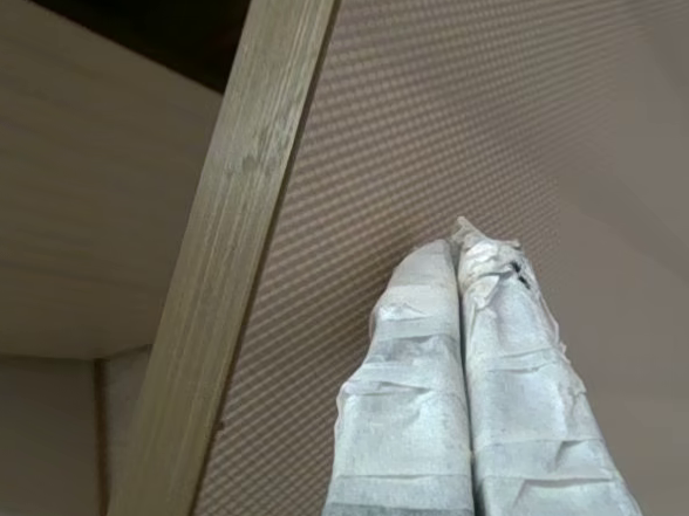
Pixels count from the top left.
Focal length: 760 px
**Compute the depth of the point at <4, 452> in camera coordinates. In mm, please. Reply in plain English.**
About 1334 mm.

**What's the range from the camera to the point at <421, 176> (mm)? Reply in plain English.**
I'd estimate 133 mm.

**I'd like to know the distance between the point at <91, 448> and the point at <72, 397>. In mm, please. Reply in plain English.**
I'd say 107 mm.

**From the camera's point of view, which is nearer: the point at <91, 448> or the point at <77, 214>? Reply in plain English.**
The point at <77, 214> sits closer.

